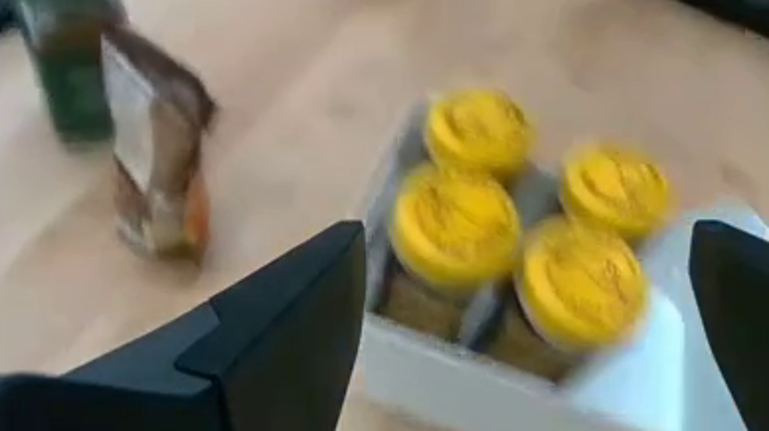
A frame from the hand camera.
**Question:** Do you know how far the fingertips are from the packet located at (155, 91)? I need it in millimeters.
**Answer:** Around 191 millimeters.

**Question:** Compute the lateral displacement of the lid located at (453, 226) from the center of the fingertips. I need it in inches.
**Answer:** 0.6 inches to the left.

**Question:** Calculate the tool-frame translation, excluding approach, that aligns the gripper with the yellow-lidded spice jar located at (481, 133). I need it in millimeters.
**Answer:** 4 millimeters to the left and 31 millimeters down.

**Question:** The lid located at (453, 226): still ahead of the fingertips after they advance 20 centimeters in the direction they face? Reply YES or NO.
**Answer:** NO.

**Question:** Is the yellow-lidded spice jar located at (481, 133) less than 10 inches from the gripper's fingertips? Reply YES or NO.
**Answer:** YES.

